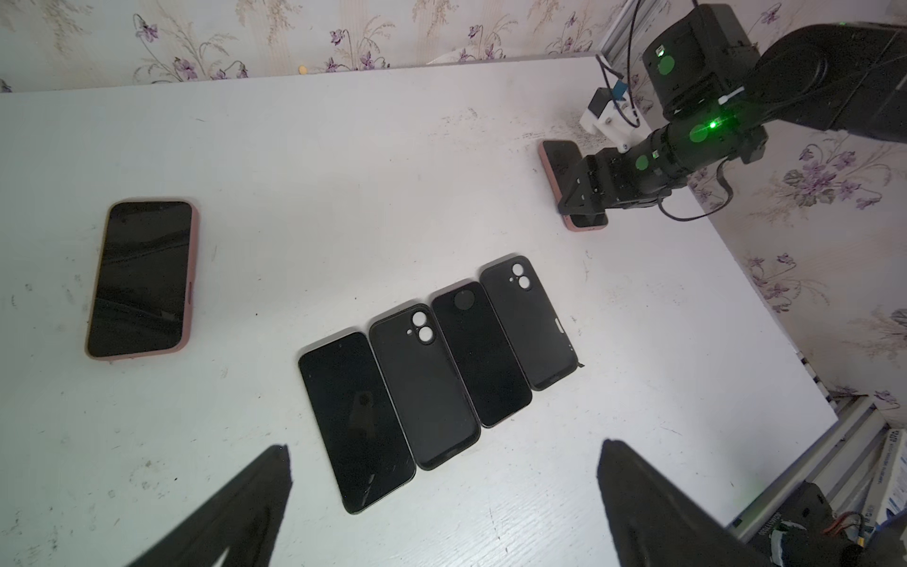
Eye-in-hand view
tool tip to the black phone case seen at x=543, y=349 (centimetres) = 31.7
the pink-rimmed phone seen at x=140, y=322 fingertip range (centimetres) = 34.6
